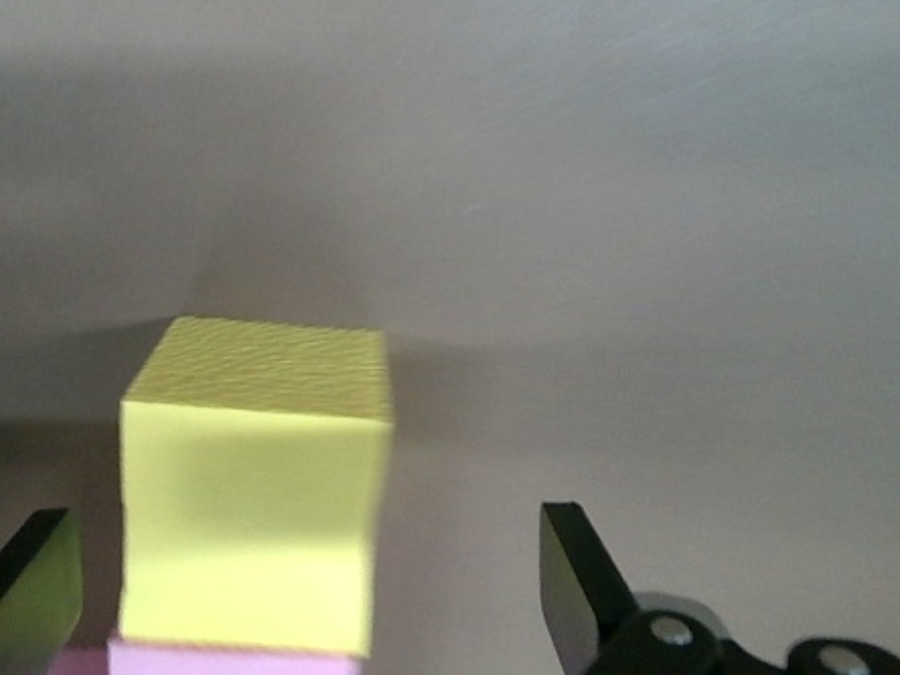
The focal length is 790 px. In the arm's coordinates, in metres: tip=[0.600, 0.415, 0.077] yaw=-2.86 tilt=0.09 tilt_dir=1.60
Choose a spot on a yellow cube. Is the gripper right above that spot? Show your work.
Yellow cube: pixel (254, 483)
Going straight down, the gripper lands at: (315, 479)
Offset right in the image ≈ -0.014 m
Offset up in the image ≈ 0.000 m
Image right, in the arm's axes = (cos(yaw), sin(yaw)) = (cos(-2.86), sin(-2.86)) = (-0.961, -0.278)
Image up, in the arm's axes = (-sin(yaw), cos(yaw)) = (0.278, -0.961)
Move = offset right × image right + offset up × image up = -0.014 × (-0.961, -0.278) + 0.000 × (0.278, -0.961) = (0.013, 0.004) m
Target = tip + move = (0.600, 0.415) + (0.013, 0.004) = (0.613, 0.419) m
Distance to move = √(0.013² + 0.004²) = 0.014 m
Lined up (within 0.02 m)? 0.014 < 0.02, so yes
